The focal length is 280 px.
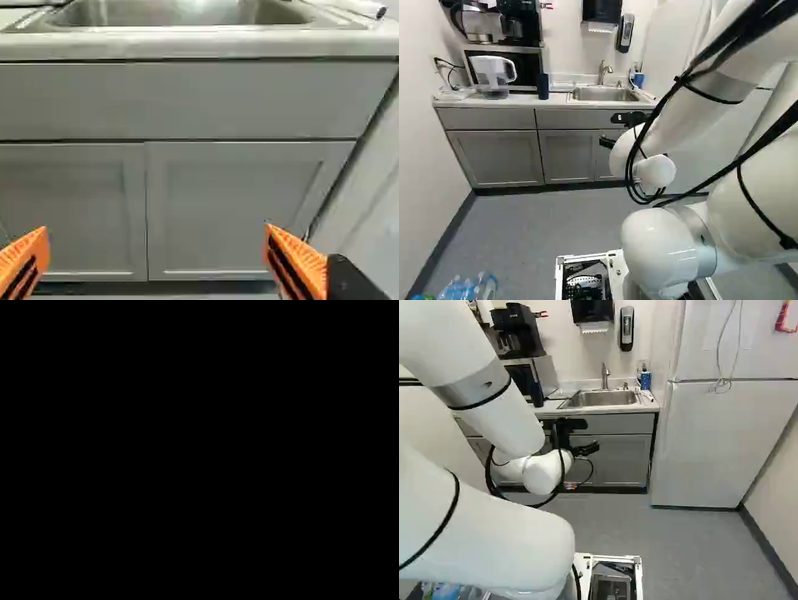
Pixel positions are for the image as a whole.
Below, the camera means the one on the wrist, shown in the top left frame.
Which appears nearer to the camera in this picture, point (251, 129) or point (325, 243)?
point (251, 129)

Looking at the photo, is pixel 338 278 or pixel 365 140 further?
pixel 365 140

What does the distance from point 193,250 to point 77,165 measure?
38.6 cm

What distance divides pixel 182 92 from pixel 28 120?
11.11 inches

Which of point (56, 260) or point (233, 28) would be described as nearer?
point (233, 28)

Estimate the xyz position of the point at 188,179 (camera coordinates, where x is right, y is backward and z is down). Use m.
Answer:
(-0.025, -0.569, 0.062)

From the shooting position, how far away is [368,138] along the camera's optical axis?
23.67 inches

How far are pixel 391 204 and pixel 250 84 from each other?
33.1cm

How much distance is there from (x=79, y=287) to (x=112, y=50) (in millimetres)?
740

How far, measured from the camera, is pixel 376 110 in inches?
21.86

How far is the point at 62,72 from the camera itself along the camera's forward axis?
0.424 m

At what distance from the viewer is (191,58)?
45.3cm

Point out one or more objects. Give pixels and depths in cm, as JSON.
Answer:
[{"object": "sink", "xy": [180, 12], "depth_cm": 79.5}, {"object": "counter", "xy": [120, 49], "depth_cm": 42.4}, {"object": "brush", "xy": [340, 1], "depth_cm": 63.3}]

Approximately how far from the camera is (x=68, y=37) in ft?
1.340

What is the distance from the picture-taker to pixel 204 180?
1.888 feet

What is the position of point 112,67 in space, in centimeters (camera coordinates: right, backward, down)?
(-14.2, -43.4, -13.3)

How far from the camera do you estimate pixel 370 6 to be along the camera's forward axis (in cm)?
56.2

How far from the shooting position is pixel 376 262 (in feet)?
1.832
